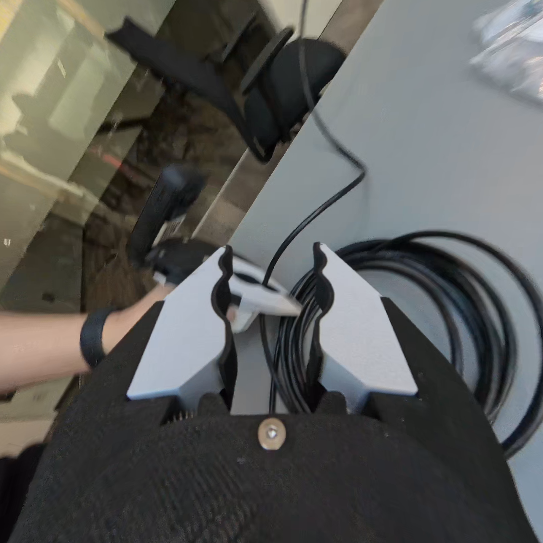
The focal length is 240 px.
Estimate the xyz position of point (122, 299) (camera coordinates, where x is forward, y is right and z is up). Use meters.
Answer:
(2.834, -1.733, -0.327)

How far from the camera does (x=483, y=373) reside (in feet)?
0.514

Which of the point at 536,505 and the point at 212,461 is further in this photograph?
the point at 536,505

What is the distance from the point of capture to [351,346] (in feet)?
0.240

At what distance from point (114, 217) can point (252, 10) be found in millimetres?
3868

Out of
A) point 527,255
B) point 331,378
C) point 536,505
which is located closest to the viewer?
point 331,378

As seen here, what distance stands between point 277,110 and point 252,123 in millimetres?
266

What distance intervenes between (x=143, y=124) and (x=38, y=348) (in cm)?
515.4

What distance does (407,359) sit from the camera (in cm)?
6.9

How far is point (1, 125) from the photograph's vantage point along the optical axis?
135.2 centimetres

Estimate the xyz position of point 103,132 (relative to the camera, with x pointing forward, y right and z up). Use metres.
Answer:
(3.827, -2.658, 2.218)

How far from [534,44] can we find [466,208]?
0.166 meters

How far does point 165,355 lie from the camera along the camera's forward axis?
0.072m

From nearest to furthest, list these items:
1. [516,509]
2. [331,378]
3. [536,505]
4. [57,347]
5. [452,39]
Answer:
[516,509] < [331,378] < [536,505] < [57,347] < [452,39]

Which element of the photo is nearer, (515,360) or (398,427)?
(398,427)

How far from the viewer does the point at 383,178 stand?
26.7cm

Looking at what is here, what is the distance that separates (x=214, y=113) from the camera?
120.82 inches

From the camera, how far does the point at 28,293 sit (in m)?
3.255

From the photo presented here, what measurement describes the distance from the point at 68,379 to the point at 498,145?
146.84 inches

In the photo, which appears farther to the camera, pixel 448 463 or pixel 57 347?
pixel 57 347

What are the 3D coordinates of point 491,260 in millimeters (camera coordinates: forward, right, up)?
(180, 170, 9)

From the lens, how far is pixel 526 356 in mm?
152

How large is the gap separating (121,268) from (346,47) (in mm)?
3426
